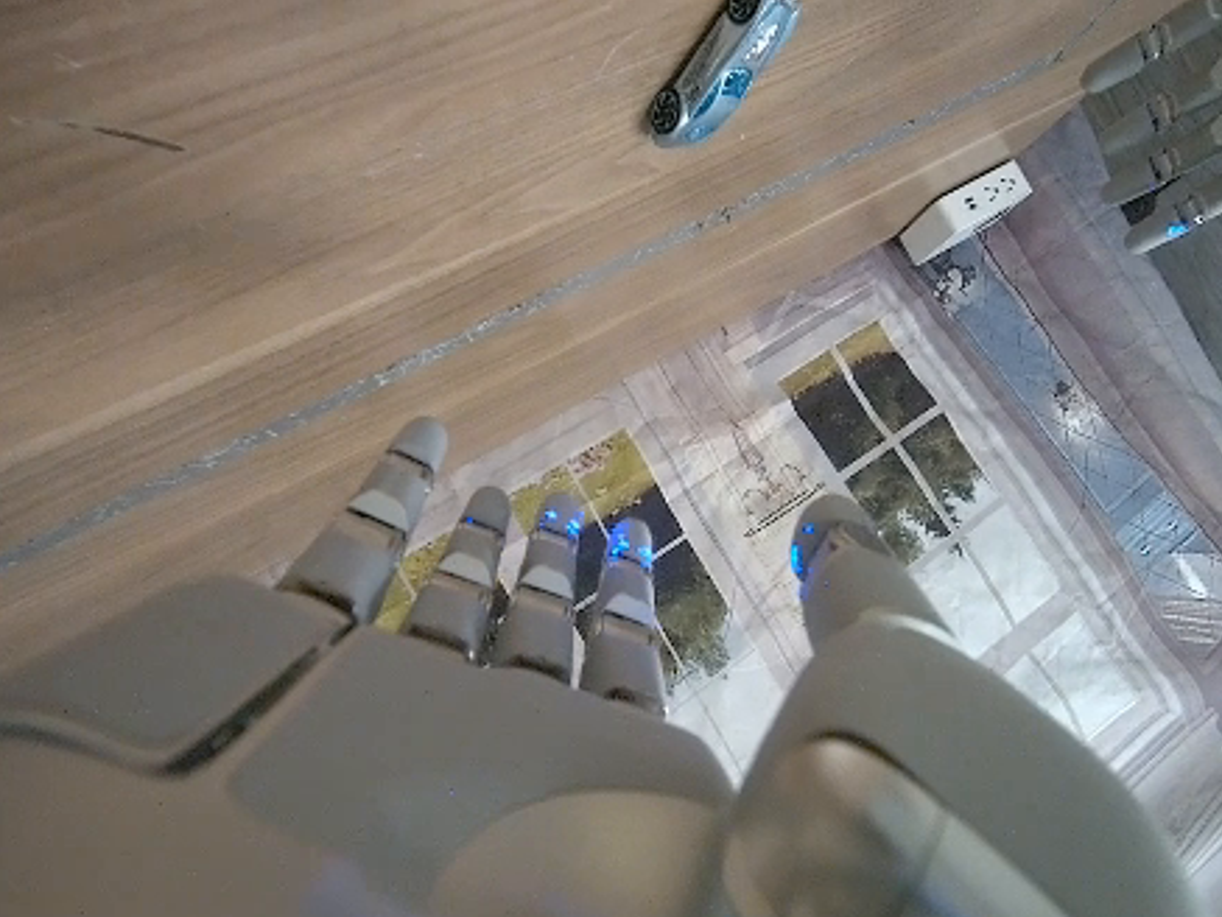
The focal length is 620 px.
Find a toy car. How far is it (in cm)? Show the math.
Location: (717, 62)
Edges: (693, 47), (750, 88)
Size in the image = √((750 - 693)² + (88 - 47)²) = 70 px
Actual size ≈ 2.8 cm
Depth = focal length · actual size / size in the image = 620 · 2.8 / 70 = 24.8 cm
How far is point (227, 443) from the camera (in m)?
0.33
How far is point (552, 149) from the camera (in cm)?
26.3
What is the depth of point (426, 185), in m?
0.24
